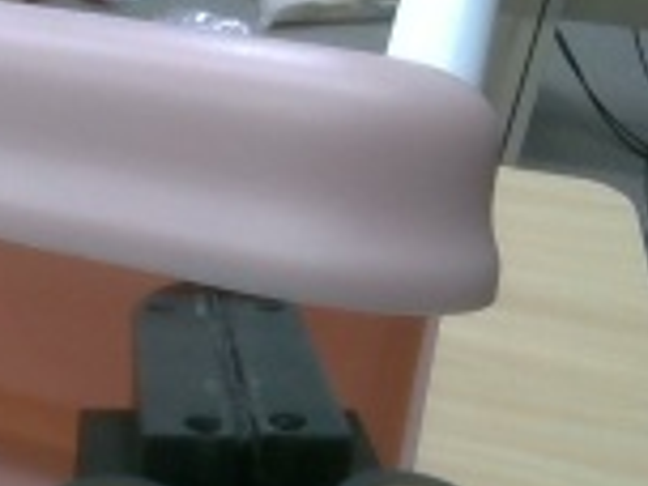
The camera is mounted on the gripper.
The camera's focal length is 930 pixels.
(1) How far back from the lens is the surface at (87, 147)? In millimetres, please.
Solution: Close to 90 millimetres.
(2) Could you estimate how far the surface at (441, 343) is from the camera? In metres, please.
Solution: It's about 0.407 metres away.
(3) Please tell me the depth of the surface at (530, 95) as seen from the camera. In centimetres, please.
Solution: Roughly 170.1 centimetres.
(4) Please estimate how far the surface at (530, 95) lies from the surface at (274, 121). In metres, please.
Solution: Approximately 1.667 metres.
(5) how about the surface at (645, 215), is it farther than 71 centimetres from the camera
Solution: yes
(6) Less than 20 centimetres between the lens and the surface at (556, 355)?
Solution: no
